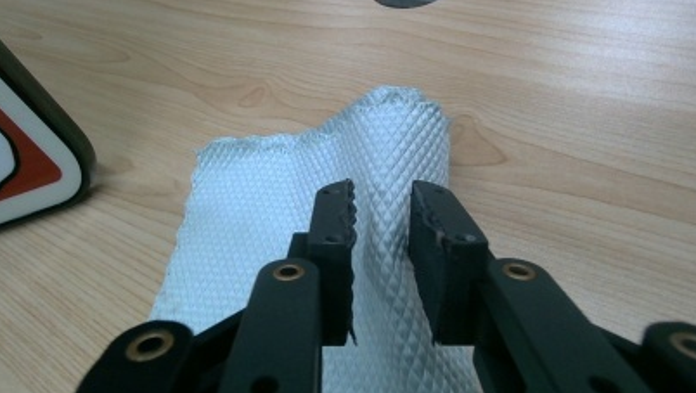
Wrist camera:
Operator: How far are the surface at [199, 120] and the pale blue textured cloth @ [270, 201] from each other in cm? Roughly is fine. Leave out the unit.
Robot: 7
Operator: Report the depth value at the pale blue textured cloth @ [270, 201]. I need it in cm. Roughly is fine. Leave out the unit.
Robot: 15
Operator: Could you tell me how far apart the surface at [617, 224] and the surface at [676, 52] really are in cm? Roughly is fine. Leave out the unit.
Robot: 8
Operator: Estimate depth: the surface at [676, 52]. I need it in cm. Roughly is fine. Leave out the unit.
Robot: 15
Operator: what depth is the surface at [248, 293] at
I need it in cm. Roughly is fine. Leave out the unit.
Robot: 13
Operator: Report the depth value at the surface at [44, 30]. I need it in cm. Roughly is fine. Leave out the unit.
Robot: 28
